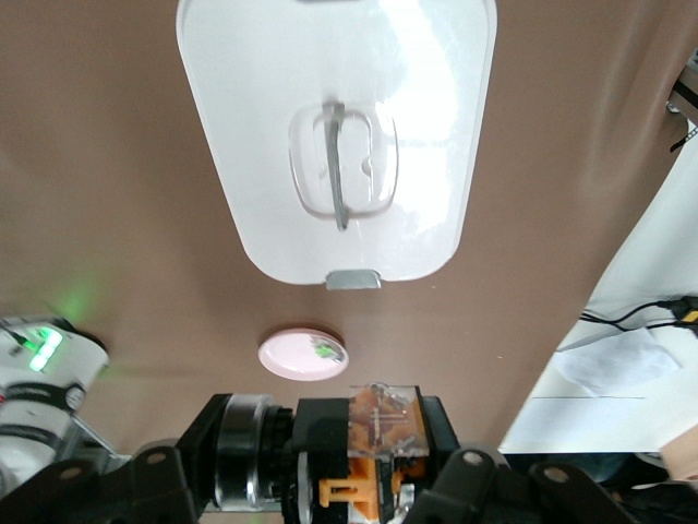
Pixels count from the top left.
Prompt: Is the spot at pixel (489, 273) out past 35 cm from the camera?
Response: Yes

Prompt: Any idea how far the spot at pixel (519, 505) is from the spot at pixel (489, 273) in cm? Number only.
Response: 64.7

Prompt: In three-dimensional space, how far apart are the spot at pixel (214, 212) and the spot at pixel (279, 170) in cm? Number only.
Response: 26.2

